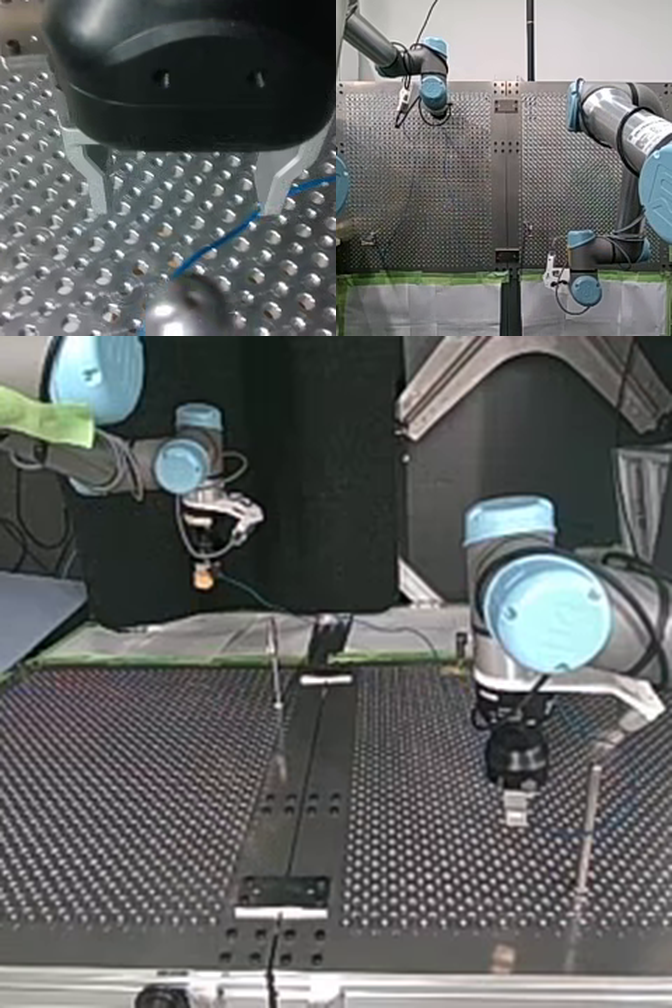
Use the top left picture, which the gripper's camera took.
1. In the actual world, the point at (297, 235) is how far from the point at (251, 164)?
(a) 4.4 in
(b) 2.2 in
(b)
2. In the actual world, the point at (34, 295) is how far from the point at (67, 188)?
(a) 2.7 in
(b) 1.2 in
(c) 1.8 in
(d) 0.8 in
(a)
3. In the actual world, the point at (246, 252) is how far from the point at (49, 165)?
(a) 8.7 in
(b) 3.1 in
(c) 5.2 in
(c)
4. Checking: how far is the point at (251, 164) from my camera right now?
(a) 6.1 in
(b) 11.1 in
(b)
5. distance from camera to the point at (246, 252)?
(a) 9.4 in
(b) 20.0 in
(a)
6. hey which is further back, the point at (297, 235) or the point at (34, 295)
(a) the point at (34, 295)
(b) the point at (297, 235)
(b)
